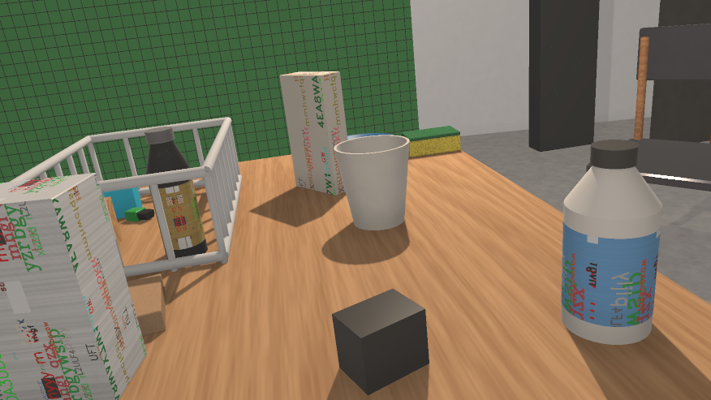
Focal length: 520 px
I need the actual distance from the plug @ (139, 214) to the block @ (381, 340), not the on-screen one. Tell me briefly.
They're about 20.5 inches apart.

quick q: the box @ (315, 127) farther from cam than the sponge @ (433, 140)? Answer yes or no.
No.

Farther one, the plug @ (139, 214) or point (477, 375)? Tell me briefly.
The plug @ (139, 214) is the more distant one.

Check whether the distance from the camera to the block @ (381, 340) exceeds 9.1 inches. Answer yes or no.
Yes.

Point (194, 83) or point (574, 272): which one is farther away from the camera? Tell me briefly.
My answer is point (194, 83).

What distance separates point (336, 281) from the camera? Tell me briefly.
The camera is 20.1 inches from point (336, 281).

Which one is deeper in the image, point (278, 66) or point (330, 340)? Tell me briefly.
That's point (278, 66).

What depth would a depth sensor at the camera report for point (210, 138)? Tell me briefly.
About 46.1 inches.

